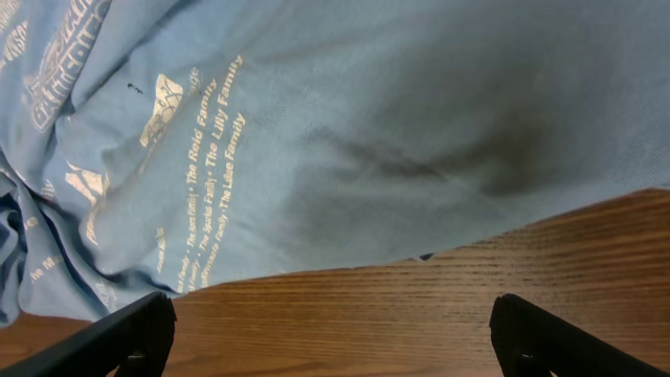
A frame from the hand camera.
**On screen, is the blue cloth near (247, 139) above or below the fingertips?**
above

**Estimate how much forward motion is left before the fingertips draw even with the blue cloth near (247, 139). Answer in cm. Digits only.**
7.4

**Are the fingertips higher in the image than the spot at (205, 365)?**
yes

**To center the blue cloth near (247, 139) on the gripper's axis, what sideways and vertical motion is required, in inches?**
left by 1.5 and up by 1.1

